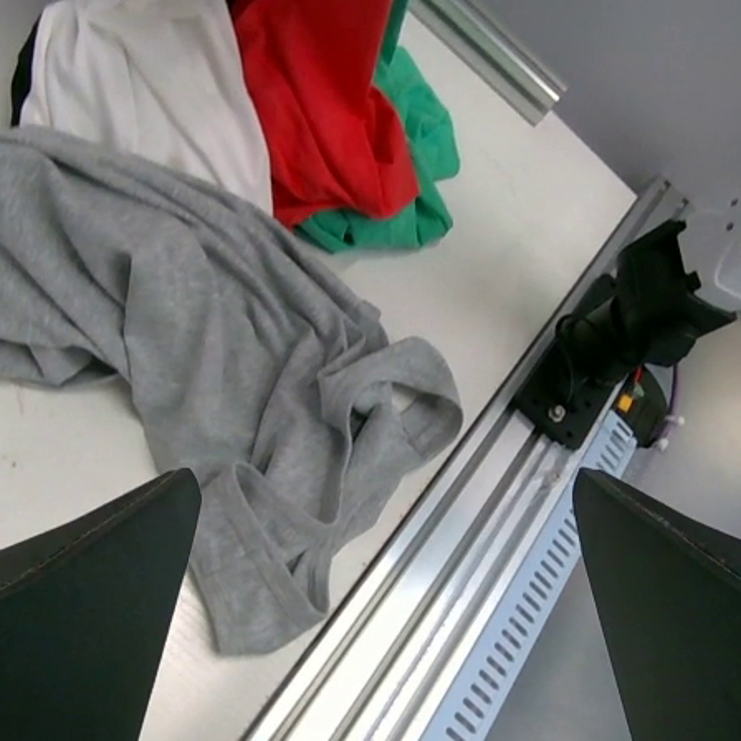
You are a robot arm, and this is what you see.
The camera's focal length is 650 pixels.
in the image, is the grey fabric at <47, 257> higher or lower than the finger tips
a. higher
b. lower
a
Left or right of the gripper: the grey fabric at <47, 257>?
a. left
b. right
a
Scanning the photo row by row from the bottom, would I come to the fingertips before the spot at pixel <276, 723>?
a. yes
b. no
b
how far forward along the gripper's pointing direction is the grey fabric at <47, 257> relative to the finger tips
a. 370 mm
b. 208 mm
b
